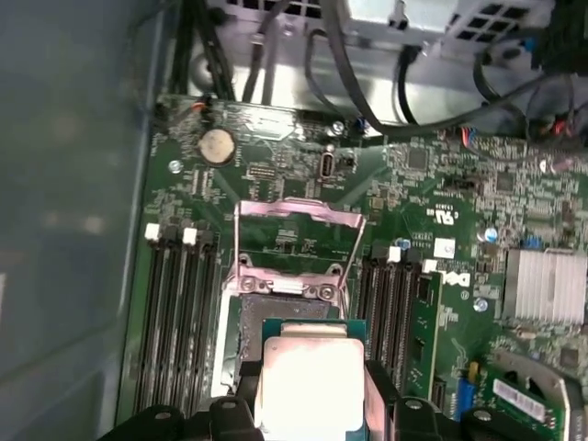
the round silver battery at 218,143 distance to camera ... 0.213 metres
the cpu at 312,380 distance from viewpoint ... 0.147 metres
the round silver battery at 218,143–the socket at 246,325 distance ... 0.108 metres
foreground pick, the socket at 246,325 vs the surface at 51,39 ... The surface at 51,39
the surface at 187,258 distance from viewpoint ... 0.212 metres
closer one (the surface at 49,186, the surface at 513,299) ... The surface at 49,186
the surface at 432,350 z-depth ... 0.190 metres
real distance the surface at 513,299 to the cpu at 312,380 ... 0.144 metres
